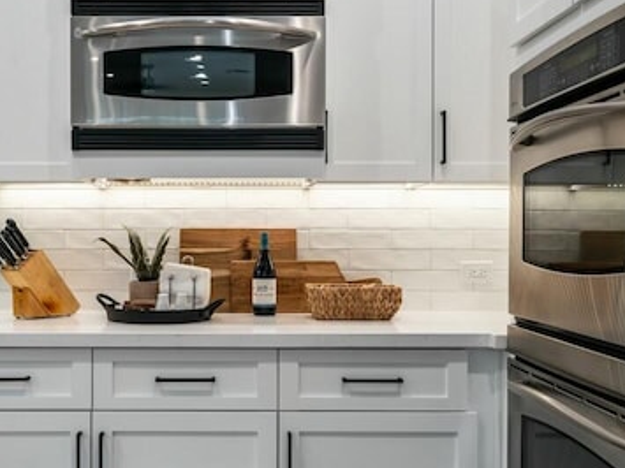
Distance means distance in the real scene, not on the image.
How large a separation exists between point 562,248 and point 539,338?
0.24 meters

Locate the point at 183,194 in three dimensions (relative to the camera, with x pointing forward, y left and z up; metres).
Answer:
(2.52, 0.45, 0.14)

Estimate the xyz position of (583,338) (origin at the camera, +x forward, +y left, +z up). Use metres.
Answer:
(1.51, -0.53, -0.21)

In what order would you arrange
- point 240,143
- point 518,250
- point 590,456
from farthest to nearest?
point 240,143
point 518,250
point 590,456

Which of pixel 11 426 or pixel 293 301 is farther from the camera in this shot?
pixel 293 301

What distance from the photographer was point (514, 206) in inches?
74.0

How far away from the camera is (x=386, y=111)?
2.26 metres

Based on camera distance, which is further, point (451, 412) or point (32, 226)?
point (32, 226)

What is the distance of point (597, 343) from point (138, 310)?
1.25 metres

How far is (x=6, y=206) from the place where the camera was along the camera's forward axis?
2447mm

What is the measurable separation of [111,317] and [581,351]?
129 cm

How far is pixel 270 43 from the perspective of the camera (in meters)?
2.17

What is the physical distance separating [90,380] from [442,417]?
3.11ft

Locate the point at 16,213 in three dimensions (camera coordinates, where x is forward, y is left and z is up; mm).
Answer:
(2452, 1033, 70)

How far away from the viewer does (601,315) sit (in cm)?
142

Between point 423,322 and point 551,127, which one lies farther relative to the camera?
point 423,322

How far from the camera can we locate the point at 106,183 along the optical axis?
95.2 inches

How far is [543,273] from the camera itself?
1.69 m

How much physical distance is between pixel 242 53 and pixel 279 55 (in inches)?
4.4

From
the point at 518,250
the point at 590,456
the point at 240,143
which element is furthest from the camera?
the point at 240,143

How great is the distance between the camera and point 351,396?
78.3 inches

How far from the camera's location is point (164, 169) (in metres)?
2.18

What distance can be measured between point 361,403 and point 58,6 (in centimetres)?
147
